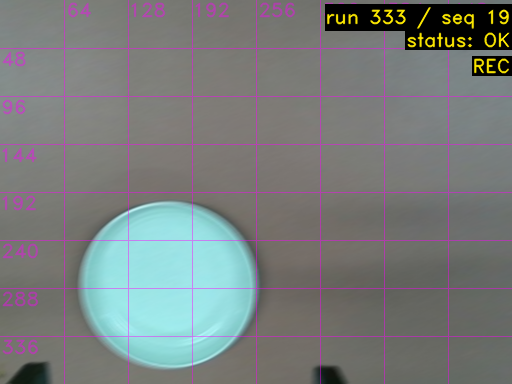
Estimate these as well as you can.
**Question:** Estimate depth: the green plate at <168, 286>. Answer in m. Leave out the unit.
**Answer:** 0.536

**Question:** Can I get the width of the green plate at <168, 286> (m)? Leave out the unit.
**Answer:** 0.199

